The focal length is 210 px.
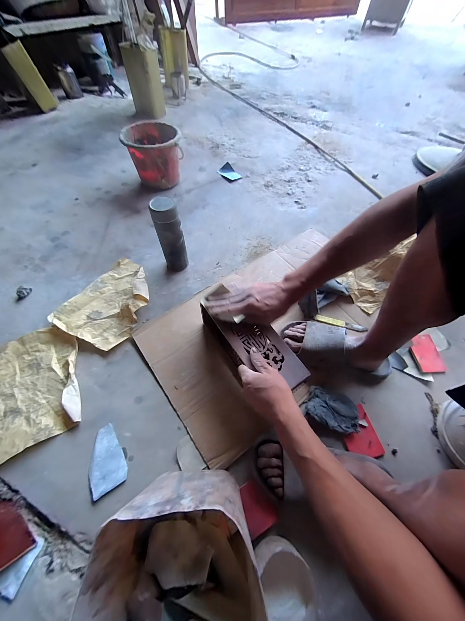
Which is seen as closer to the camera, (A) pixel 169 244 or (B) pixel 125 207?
(A) pixel 169 244

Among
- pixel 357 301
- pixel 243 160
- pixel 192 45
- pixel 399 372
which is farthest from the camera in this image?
pixel 192 45

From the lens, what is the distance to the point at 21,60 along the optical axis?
989 mm

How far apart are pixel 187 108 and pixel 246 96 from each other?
460 millimetres

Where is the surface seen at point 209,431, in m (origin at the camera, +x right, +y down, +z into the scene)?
(-0.050, 0.260, 0.462)

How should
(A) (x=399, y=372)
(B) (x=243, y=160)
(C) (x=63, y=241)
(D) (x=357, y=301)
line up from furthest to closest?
(B) (x=243, y=160), (C) (x=63, y=241), (D) (x=357, y=301), (A) (x=399, y=372)

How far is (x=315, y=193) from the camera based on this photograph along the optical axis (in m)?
0.921

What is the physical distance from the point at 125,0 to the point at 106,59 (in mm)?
386

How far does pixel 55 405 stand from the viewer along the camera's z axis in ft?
1.555

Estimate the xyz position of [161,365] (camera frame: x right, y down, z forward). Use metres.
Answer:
(-0.173, 0.133, 0.523)

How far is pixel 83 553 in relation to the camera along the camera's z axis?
37.9 cm

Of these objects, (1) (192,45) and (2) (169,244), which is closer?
(2) (169,244)

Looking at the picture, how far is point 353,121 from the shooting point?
1304 millimetres

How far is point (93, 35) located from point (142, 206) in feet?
4.516

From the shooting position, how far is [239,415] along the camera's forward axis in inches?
18.85

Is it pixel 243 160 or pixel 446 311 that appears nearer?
pixel 446 311

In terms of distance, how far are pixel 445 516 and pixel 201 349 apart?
451 mm

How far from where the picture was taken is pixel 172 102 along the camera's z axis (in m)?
1.305

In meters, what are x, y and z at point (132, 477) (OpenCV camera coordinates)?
(-0.196, 0.327, 0.417)

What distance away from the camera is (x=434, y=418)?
487 millimetres

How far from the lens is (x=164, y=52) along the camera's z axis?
1.363 metres

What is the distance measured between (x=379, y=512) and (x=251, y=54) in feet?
9.796

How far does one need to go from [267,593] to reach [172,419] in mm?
310
